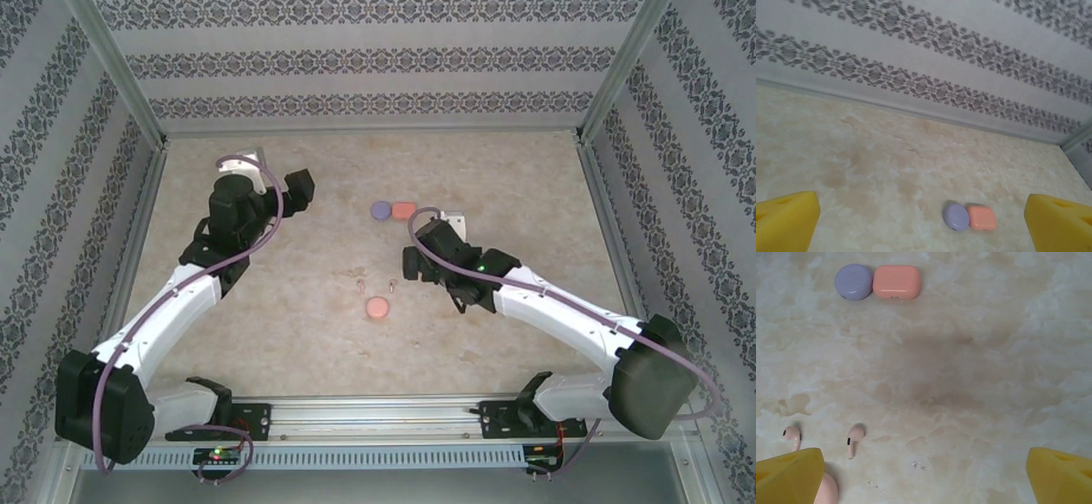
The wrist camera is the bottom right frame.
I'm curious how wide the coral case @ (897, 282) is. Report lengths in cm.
4.2 cm or so.
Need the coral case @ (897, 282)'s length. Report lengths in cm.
Around 6.0 cm, longest side.
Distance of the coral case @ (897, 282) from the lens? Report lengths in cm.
25.2 cm.
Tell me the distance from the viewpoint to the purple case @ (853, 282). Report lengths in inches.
The depth is 10.1 in.
